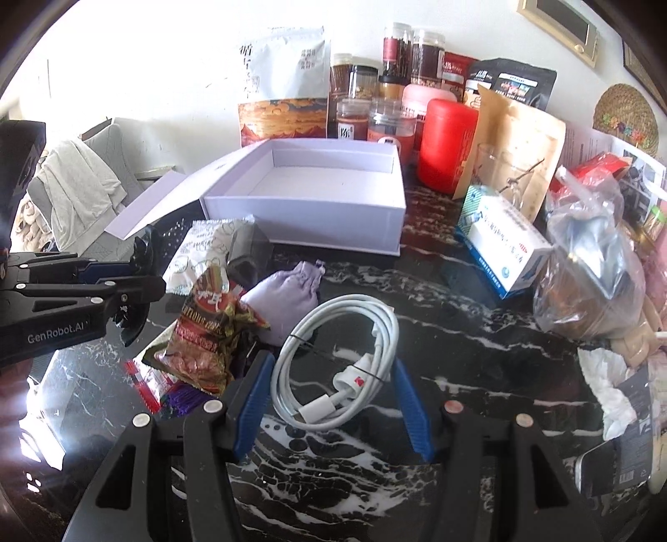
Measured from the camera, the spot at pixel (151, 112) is 60 centimeters away.
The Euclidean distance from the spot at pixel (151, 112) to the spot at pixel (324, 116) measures 76 centimeters.
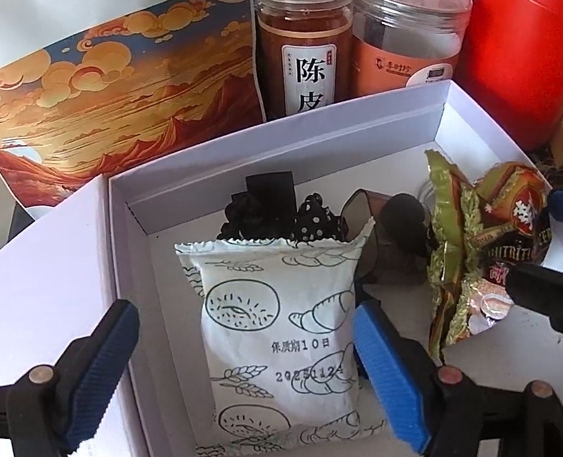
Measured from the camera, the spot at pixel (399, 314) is 18 centimeters away.
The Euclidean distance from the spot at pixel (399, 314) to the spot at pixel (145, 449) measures 14 centimeters.
